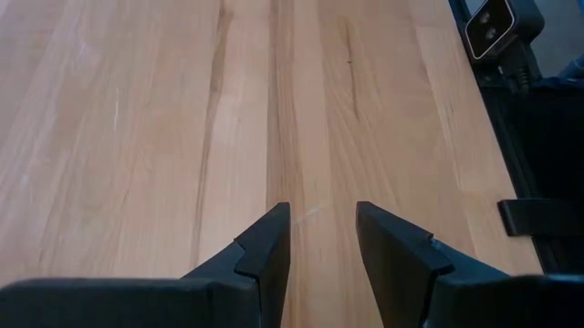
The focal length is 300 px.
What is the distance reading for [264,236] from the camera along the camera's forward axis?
0.249 ft

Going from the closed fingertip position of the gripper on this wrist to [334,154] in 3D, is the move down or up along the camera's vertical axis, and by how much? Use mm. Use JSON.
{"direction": "up", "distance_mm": 28}

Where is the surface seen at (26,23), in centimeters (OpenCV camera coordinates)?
(-23.3, -12.5, 25.5)

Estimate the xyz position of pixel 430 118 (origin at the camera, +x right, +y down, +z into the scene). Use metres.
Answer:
(0.111, -0.039, 0.241)

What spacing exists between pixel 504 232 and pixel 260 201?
0.171 m

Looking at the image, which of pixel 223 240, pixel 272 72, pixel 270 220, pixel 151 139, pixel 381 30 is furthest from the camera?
pixel 381 30

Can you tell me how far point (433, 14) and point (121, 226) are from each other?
334 mm

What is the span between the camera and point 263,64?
0.831 ft

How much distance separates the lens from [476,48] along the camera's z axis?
0.841 feet

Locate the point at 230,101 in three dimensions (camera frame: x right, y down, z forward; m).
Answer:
(-0.051, -0.052, 0.235)

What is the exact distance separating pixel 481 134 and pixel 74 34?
1.160 feet

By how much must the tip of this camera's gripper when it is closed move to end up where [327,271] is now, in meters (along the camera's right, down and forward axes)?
(0.011, 0.047, 0.077)

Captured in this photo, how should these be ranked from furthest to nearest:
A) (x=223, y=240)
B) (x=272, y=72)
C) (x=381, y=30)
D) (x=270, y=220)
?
(x=381, y=30) → (x=272, y=72) → (x=223, y=240) → (x=270, y=220)

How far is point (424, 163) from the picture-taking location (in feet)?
0.732

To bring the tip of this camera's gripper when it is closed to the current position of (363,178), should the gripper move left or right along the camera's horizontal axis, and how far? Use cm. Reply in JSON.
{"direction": "right", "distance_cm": 4.0}

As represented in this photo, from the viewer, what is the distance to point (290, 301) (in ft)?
0.583

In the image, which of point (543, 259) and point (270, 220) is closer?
point (270, 220)

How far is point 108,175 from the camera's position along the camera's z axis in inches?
7.98

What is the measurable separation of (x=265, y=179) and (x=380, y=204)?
0.269ft

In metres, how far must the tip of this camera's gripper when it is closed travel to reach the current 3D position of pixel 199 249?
0.110

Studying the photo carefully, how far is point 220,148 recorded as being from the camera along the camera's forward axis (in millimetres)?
217

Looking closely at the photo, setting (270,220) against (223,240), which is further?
(223,240)

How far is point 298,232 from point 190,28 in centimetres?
20.6

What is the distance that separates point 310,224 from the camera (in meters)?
0.198

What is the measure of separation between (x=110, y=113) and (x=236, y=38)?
12.2 cm

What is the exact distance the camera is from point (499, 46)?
0.234 meters

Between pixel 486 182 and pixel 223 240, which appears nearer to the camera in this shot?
pixel 223 240
